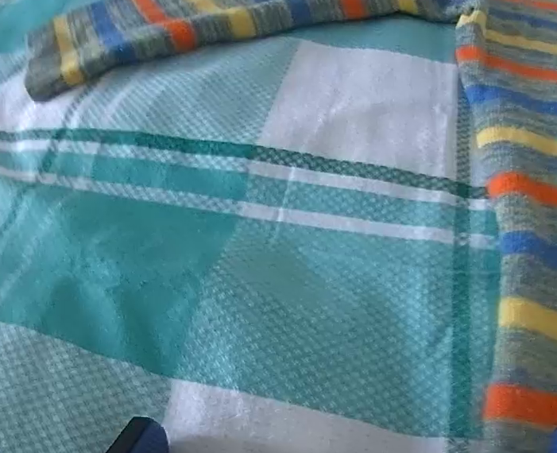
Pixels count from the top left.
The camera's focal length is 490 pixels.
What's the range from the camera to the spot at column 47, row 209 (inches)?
6.8

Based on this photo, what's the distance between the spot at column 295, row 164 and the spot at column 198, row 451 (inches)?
4.1

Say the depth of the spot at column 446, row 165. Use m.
0.171

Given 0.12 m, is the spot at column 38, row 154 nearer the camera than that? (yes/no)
No

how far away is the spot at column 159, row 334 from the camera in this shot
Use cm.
13.4

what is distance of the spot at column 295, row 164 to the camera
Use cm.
17.6

